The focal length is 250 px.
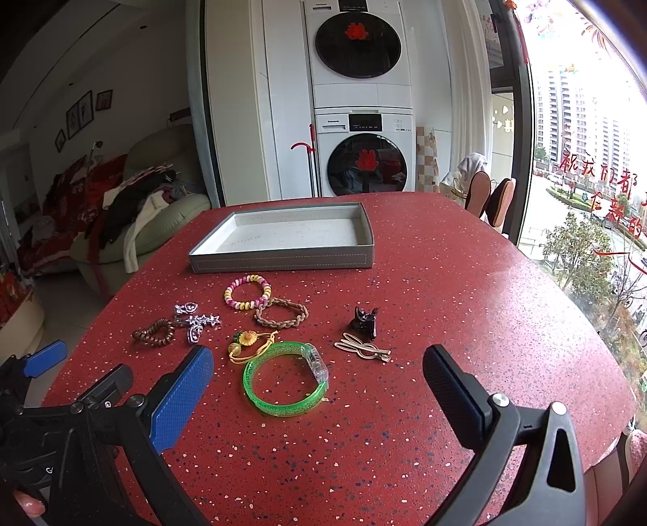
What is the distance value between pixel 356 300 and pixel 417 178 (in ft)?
4.770

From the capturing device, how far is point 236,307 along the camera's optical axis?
0.295 m

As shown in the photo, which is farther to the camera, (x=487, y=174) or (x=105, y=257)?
(x=105, y=257)

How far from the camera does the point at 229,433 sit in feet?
0.534

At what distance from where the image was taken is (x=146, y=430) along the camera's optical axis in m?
0.053

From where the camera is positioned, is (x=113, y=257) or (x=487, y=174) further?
(x=113, y=257)

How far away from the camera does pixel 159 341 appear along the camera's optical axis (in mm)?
242

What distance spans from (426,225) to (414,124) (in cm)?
114.5

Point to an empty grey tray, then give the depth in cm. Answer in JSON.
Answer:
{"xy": [283, 259], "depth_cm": 35.4}

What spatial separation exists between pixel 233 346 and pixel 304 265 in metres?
0.165

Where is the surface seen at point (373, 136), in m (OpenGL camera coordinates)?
(0.337, 0.824, -1.271)

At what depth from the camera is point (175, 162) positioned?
1.388m

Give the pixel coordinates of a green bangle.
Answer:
(285, 378)

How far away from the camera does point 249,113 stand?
101.6 centimetres

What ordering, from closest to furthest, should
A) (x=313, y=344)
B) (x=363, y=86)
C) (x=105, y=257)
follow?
(x=313, y=344) → (x=105, y=257) → (x=363, y=86)

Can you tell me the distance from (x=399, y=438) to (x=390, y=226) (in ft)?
1.336

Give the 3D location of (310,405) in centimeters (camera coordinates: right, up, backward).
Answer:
(-0.5, -10.0, -17.6)

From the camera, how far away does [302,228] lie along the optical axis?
0.492 meters

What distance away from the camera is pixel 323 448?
0.151 meters

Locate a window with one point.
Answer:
[586, 162]
